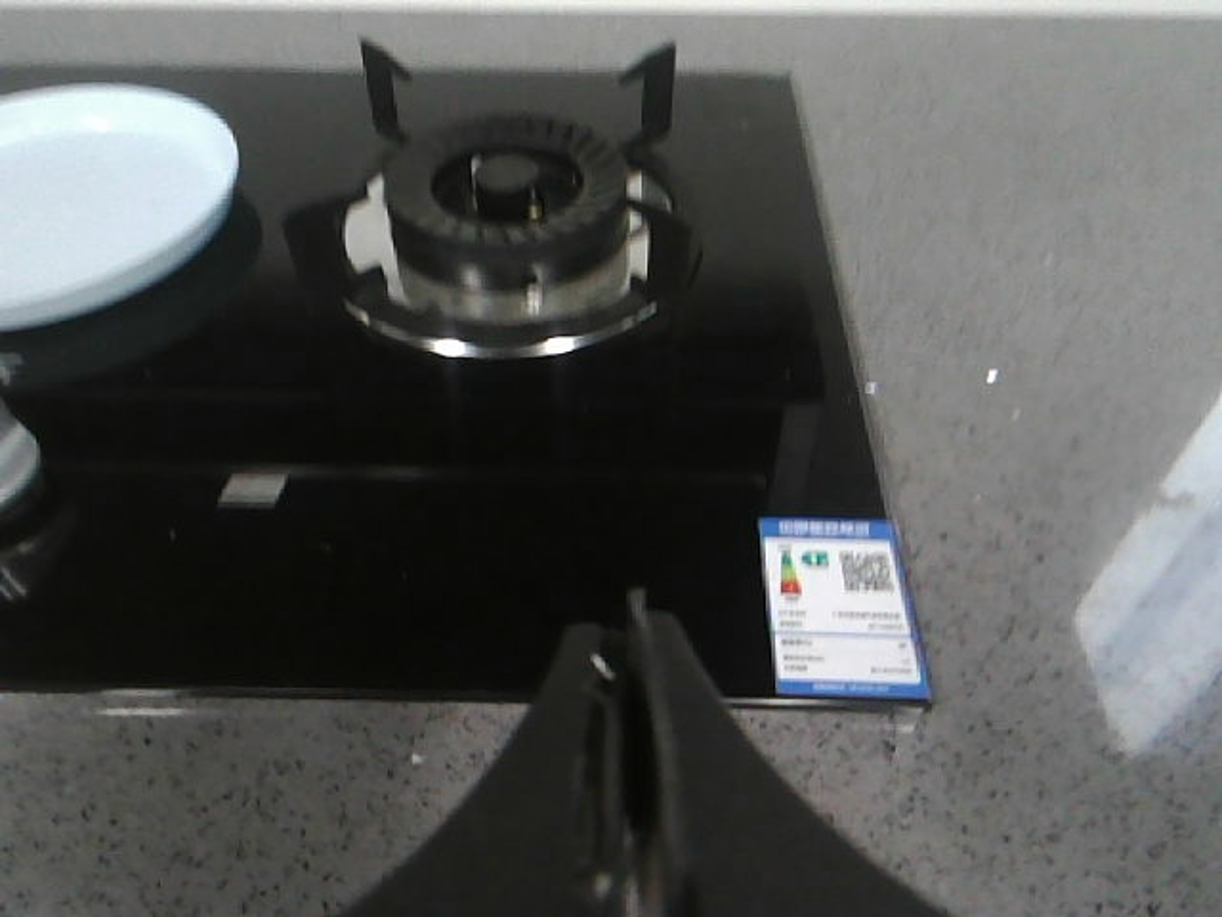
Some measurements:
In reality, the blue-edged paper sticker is 4.7 cm wide.
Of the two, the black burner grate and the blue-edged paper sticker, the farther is the black burner grate.
